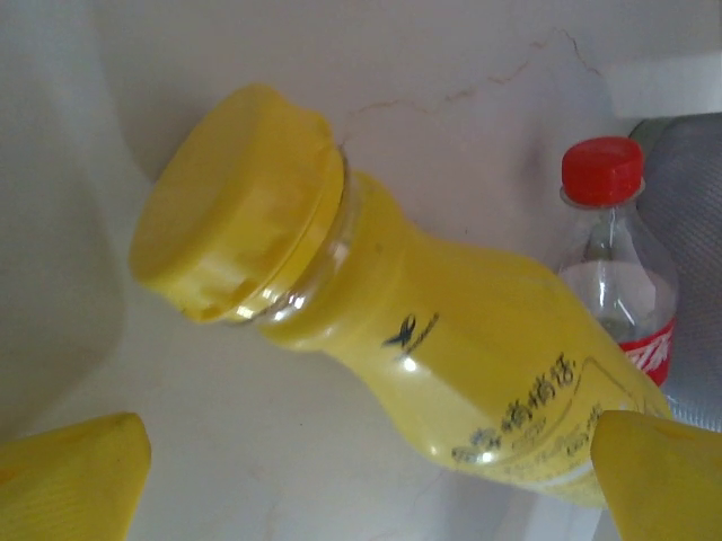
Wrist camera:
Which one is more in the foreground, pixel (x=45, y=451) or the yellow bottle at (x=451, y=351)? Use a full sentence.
Looking at pixel (x=45, y=451) and the yellow bottle at (x=451, y=351), what sits nearer the lens is pixel (x=45, y=451).
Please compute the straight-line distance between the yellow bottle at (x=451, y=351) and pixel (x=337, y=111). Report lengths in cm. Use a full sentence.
The 3D distance between the yellow bottle at (x=451, y=351) and pixel (x=337, y=111) comes to 7.1 centimetres.
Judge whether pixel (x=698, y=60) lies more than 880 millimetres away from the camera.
No.
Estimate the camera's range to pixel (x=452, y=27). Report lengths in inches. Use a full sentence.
The camera sees pixel (x=452, y=27) at a depth of 5.9 inches.
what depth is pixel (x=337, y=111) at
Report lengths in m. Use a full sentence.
Measured from the camera, pixel (x=337, y=111) is 0.122 metres away.
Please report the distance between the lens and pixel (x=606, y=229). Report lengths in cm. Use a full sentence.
From the viewpoint of this photo, pixel (x=606, y=229) is 18.4 centimetres away.
